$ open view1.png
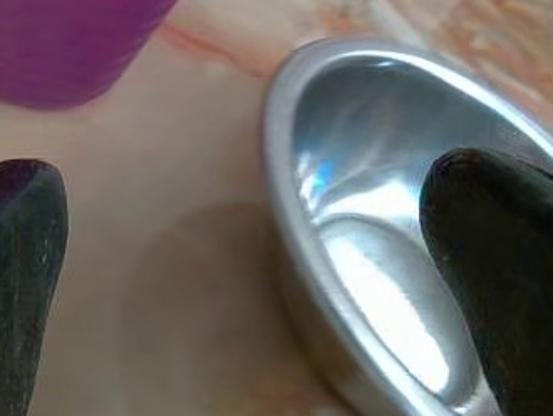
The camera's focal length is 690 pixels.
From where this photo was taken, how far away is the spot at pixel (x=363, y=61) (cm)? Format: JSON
{"result_cm": 17.5}
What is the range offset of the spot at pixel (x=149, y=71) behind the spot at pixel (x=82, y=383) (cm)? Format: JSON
{"result_cm": 6.1}
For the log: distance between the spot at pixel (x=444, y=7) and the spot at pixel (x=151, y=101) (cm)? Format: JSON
{"result_cm": 21.0}
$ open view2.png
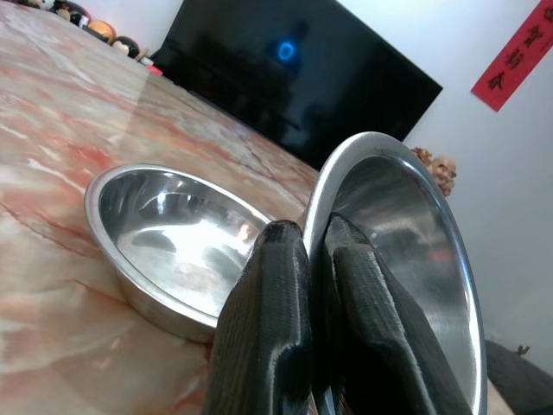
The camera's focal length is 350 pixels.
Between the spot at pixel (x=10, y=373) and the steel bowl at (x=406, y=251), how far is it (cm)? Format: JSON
{"result_cm": 18.3}
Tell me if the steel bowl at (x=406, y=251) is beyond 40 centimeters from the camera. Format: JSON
{"result": false}
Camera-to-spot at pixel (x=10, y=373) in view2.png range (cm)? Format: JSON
{"result_cm": 14.3}
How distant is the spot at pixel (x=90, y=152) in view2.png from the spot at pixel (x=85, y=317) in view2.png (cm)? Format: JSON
{"result_cm": 21.0}
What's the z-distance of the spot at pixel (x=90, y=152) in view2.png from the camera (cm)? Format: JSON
{"result_cm": 33.9}
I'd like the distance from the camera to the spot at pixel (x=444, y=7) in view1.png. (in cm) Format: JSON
{"result_cm": 34.2}
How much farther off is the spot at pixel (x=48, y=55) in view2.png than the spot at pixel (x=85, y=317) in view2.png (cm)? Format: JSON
{"result_cm": 32.9}
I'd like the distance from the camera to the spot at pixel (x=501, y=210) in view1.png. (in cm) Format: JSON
{"result_cm": 8.6}
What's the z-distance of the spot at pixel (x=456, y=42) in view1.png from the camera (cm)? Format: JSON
{"result_cm": 32.1}
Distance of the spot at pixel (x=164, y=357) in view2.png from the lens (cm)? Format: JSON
{"result_cm": 18.9}
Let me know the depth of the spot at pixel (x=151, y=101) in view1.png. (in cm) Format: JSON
{"result_cm": 18.4}
